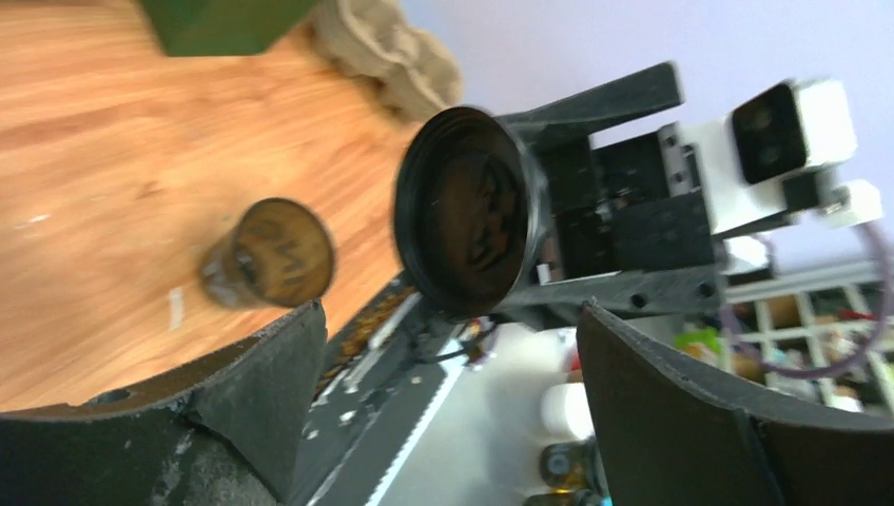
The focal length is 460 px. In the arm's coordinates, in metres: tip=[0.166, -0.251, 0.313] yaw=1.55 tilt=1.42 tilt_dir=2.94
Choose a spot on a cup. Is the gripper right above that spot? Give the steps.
Cup: pixel (268, 264)
Going straight down, the gripper lands at: (135, 396)
Gap right in the picture ≈ 0.068 m
Gap up in the picture ≈ 0.124 m
Picture right, in the arm's axes = (cos(yaw), sin(yaw)) = (cos(1.55), sin(1.55)) = (0.021, 1.000)
Picture up, in the arm's axes = (-sin(yaw), cos(yaw)) = (-1.000, 0.021)
Move = gap right × picture right + gap up × picture up = 0.068 × (0.021, 1.000) + 0.124 × (-1.000, 0.021) = (-0.123, 0.071) m
New position = tip + move = (0.166, -0.251) + (-0.123, 0.071) = (0.043, -0.180) m
Distance to move = √((-0.123)² + 0.071²) = 0.142 m
Lined up (within 0.02 m)? 0.142 ≥ 0.02, so no
